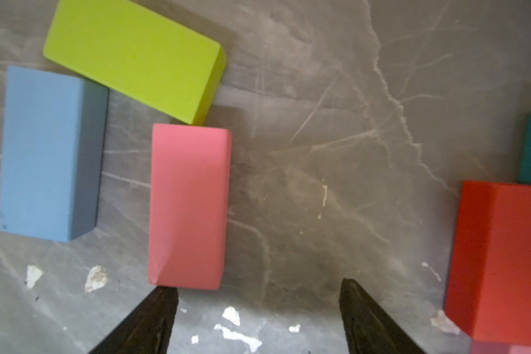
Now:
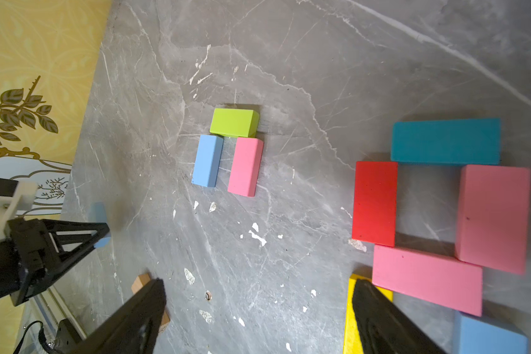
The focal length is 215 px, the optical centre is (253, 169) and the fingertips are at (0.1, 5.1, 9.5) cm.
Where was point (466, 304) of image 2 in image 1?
out of view
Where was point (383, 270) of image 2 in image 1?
out of view
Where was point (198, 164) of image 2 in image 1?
[20, 169]
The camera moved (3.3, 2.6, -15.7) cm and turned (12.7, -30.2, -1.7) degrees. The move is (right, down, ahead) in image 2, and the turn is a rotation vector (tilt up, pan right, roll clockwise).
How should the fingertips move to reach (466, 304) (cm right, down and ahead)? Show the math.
Same point in image 1: out of view, so can't triangulate
Depth by eye ≈ 13.5 cm
Right of the camera ≈ 13.4 cm
Down from the camera ≈ 8.0 cm
From the fingertips = (right, down, depth) − fingertips = (13.4, 8.0, 13.5) − (0.1, 5.1, 9.5) = (13.3, 2.9, 4.0) cm
Between the fingers? no
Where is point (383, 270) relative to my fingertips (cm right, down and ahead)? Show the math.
Same point in image 1: out of view, so can't triangulate
Depth by eye ≈ 15.9 cm
Right of the camera ≈ 9.6 cm
Down from the camera ≈ 7.0 cm
From the fingertips = (right, down, depth) − fingertips = (9.6, 7.0, 15.9) − (0.1, 5.1, 9.5) = (9.5, 1.9, 6.4) cm
Between the fingers? no
